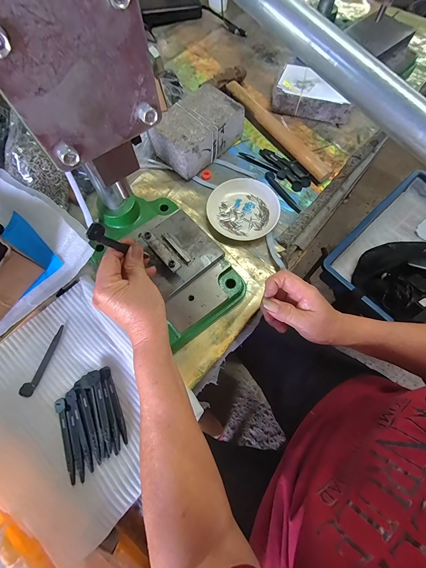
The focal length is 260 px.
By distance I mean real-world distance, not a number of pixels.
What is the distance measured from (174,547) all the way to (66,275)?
1.132 feet

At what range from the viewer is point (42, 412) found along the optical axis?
1.090ft

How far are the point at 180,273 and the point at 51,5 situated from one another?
0.266 m

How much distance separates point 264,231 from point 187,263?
0.496ft

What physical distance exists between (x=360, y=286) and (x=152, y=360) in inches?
19.13

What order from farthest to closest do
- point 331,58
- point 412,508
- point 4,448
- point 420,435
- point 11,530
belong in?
point 4,448 > point 11,530 > point 420,435 > point 412,508 > point 331,58

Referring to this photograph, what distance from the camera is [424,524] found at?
18.0 centimetres

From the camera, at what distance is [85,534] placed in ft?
0.911

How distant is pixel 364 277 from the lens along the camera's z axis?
0.556m

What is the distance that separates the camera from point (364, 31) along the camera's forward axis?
0.539 meters

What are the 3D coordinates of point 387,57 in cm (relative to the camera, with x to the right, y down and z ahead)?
(35.5, -46.0, 52.5)

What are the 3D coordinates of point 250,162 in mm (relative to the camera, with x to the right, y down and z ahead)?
(69, -227, 481)

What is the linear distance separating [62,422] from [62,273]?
0.204 meters

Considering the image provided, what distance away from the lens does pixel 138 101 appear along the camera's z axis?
0.512 ft

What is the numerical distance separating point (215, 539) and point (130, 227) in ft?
1.219

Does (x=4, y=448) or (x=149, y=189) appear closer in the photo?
(x=4, y=448)

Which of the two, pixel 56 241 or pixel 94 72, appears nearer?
pixel 94 72

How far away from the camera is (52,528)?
0.277m

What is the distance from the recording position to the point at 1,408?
1.068 feet

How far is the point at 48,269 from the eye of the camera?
0.389 meters

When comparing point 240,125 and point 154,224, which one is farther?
point 240,125

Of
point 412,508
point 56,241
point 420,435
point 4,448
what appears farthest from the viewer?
point 56,241

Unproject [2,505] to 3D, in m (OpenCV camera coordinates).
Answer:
(-0.228, 0.240, 0.279)
